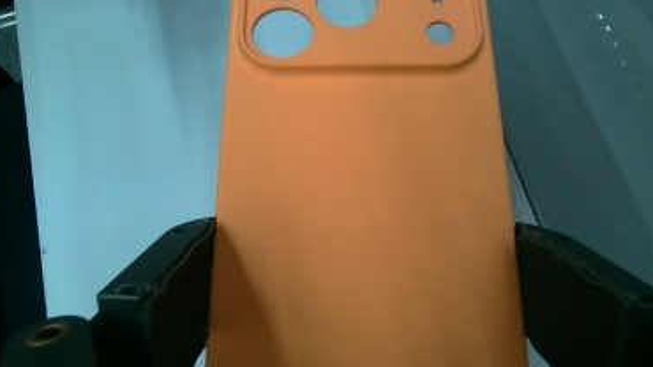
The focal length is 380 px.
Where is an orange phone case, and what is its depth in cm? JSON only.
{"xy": [367, 332], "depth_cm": 7.8}
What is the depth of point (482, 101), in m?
0.09
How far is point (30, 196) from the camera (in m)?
0.28
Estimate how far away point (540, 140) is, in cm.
16.8
